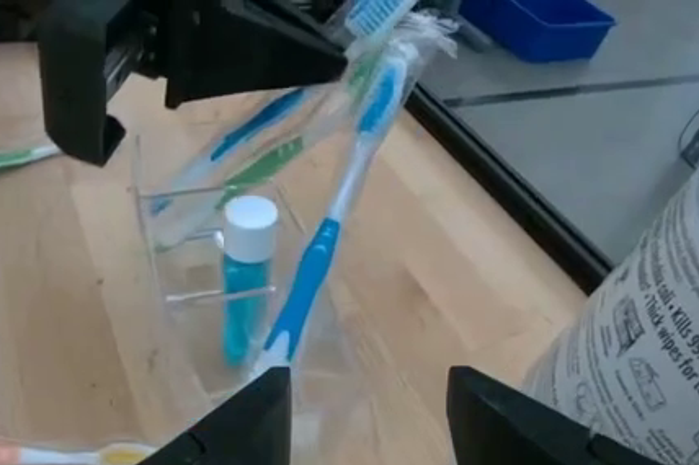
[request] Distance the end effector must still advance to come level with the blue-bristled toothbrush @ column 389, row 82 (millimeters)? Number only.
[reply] 146
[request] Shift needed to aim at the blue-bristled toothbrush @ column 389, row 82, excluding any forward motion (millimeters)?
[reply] right by 20, up by 62
